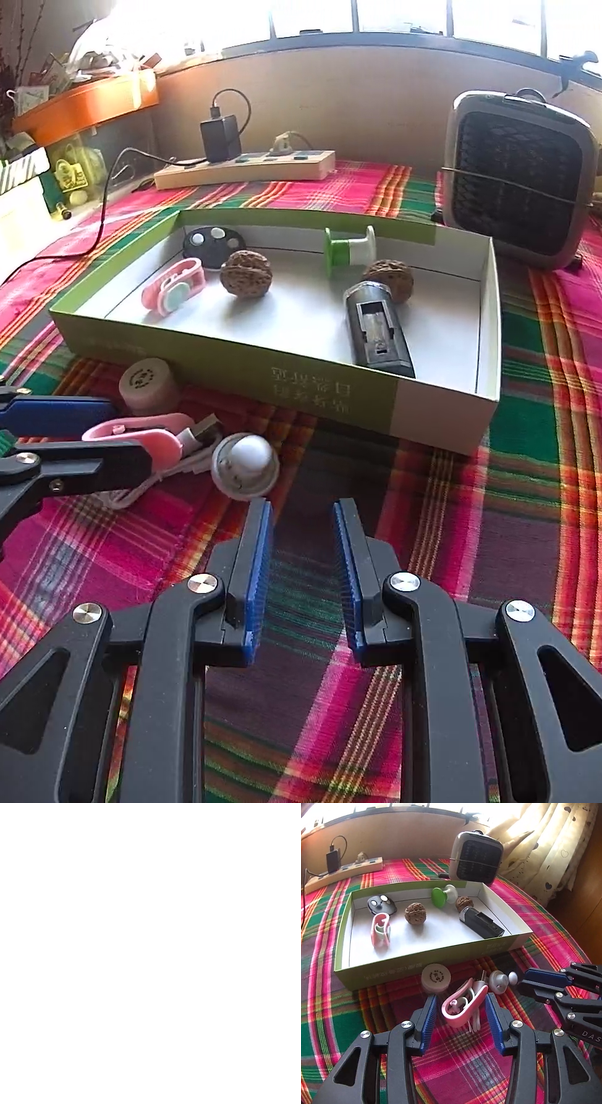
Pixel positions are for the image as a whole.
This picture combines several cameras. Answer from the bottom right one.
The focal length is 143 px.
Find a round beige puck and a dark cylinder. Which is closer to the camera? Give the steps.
Round beige puck: at (436, 978), depth ≈ 12.5 cm
Dark cylinder: at (481, 923), depth ≈ 19.0 cm
Comparison: 12.5 < 19.0
Answer: round beige puck
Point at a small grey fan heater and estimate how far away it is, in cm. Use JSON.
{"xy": [476, 857], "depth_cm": 24.9}
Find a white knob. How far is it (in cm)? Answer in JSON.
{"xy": [499, 981], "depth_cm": 14.1}
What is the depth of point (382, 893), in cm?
17.9
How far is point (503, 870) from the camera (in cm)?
55.0
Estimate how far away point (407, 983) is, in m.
0.133
